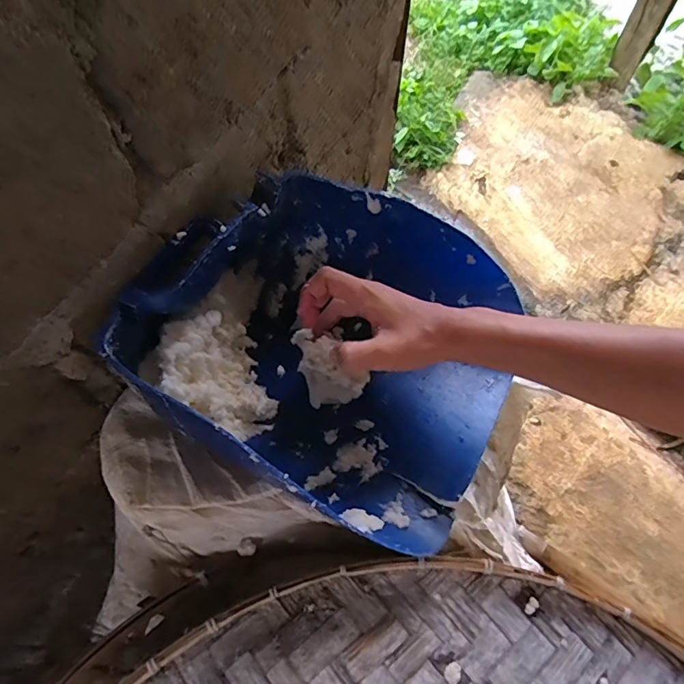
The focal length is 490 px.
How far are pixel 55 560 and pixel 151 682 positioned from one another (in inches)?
9.26

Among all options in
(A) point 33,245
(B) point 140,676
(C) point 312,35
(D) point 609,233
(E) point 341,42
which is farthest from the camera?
(D) point 609,233

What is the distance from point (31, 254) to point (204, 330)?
0.176 metres

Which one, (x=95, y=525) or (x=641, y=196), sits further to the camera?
(x=641, y=196)

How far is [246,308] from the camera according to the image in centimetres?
57.5

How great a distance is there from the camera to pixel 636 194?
1.412m

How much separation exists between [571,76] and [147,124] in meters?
1.566

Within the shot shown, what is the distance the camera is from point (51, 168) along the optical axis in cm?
32.6

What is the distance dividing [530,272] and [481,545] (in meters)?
1.072

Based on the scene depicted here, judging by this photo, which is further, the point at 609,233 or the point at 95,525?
the point at 609,233

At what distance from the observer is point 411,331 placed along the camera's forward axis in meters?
0.410

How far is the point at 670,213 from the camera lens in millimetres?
1387

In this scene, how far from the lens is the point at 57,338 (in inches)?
15.76

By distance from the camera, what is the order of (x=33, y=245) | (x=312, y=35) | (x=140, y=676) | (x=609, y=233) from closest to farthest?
(x=33, y=245), (x=140, y=676), (x=312, y=35), (x=609, y=233)

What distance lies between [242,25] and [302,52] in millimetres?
105

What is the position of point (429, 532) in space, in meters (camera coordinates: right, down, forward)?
(0.074, 0.163, 0.417)

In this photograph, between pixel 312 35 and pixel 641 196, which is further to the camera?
pixel 641 196

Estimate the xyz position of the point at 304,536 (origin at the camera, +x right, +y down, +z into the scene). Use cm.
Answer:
(-3.7, 18.9, 47.4)

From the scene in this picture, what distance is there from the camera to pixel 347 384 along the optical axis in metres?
0.464

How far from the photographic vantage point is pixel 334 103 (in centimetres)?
62.6

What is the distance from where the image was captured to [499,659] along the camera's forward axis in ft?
1.342

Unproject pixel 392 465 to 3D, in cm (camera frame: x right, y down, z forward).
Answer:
(4.9, 11.9, 47.0)

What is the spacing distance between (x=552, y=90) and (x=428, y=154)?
0.457m
